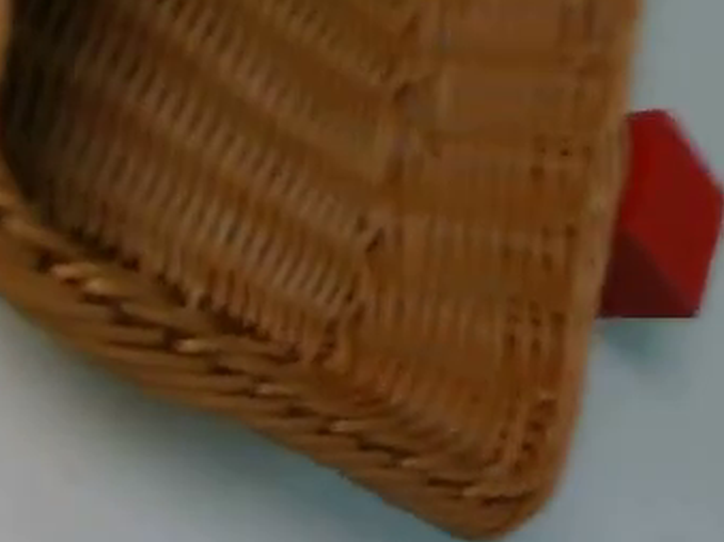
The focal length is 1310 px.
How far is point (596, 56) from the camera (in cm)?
37.5
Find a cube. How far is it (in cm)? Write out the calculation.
Pixel: (667, 218)
Endpoints: (655, 316), (682, 128)
Span in the image = sqrt((682 - 655)**2 + (316 - 128)**2) = 190 px
True span ~ 6.2 cm
Depth = focal length * true span / span in the image = 1310 * 6.2 / 190 = 42.7 cm
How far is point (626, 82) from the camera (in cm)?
37.7
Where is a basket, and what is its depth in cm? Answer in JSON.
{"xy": [310, 109], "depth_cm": 36.4}
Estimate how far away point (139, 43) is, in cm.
32.2
